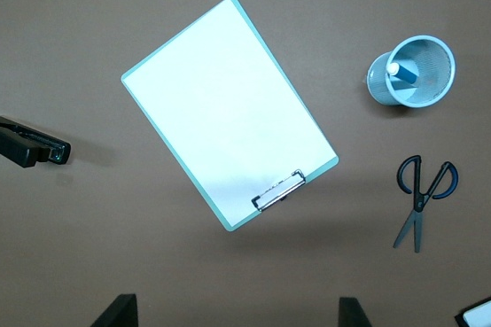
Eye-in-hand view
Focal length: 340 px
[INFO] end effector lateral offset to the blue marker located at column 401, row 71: right: 0.201 m
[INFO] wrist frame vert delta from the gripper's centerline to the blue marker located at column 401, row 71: up: 0.172 m
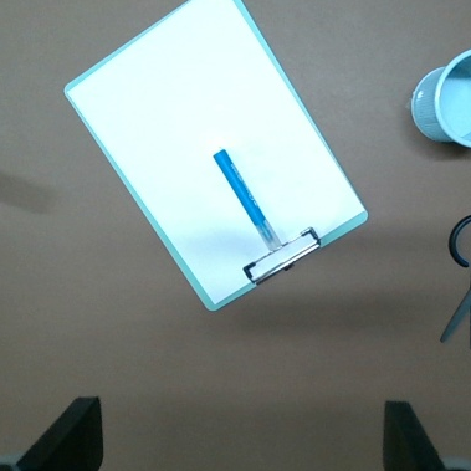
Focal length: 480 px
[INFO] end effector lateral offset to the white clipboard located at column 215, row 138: left: 0.057 m
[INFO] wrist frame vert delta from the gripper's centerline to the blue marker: up: 0.060 m
